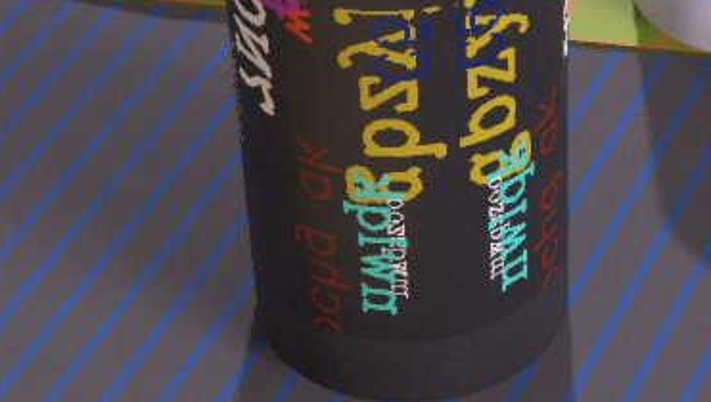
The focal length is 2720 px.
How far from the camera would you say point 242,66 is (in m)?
0.459

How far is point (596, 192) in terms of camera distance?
529 millimetres

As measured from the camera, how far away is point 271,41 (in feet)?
1.461

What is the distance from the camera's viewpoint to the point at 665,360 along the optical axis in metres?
0.491

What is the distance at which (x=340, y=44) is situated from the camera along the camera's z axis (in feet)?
1.434
